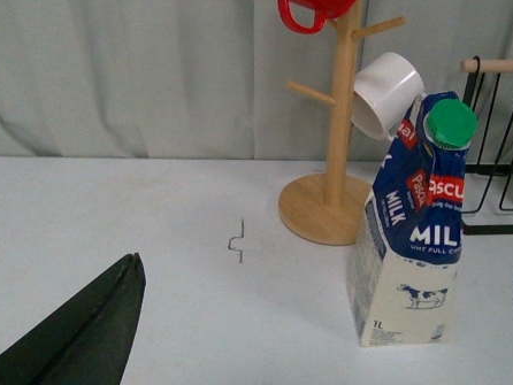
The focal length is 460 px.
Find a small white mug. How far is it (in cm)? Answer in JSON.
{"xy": [388, 86], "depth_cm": 45.2}
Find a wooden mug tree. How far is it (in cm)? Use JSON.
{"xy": [321, 206], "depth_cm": 51.6}
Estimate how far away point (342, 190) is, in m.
0.509
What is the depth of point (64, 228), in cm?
50.5
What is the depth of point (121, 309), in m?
0.087
